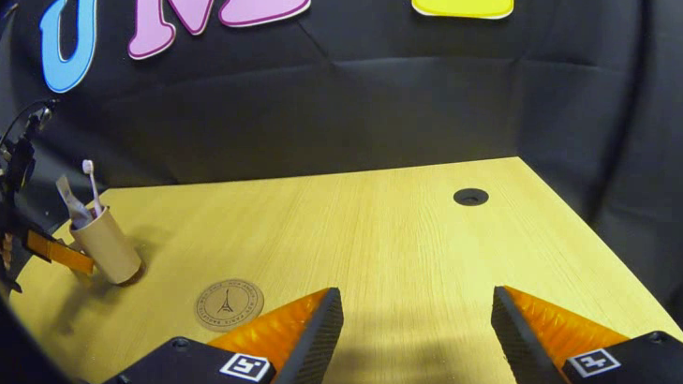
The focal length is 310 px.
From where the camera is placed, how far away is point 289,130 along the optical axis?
1.686ft

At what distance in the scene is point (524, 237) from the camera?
0.996 feet

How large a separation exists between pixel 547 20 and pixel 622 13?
17.8 centimetres

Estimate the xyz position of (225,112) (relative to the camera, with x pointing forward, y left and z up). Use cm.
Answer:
(50.0, 21.6, 15.3)

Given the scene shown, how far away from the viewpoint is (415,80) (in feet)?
1.402

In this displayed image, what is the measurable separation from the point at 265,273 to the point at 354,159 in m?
0.292

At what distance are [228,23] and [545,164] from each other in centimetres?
64.2

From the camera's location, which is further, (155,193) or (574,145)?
(155,193)

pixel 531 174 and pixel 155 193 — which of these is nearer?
pixel 531 174

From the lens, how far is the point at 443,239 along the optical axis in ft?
1.102

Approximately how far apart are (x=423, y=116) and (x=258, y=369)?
1.547 ft

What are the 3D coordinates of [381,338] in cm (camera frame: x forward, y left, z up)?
(22.8, -2.7, -14.2)

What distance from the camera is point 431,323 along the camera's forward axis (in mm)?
231

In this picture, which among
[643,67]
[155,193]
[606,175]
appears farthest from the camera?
[155,193]

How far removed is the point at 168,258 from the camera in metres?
0.379

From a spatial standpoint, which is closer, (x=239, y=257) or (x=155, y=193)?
(x=239, y=257)

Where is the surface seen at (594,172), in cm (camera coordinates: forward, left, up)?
(43.6, -48.9, 3.0)

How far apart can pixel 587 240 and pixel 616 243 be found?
0.271 m

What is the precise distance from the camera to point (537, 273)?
0.248m

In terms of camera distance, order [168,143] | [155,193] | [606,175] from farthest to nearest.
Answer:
1. [155,193]
2. [168,143]
3. [606,175]

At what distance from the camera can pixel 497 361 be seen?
177 millimetres

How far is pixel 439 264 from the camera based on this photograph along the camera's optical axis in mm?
297

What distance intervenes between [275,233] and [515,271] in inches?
11.93
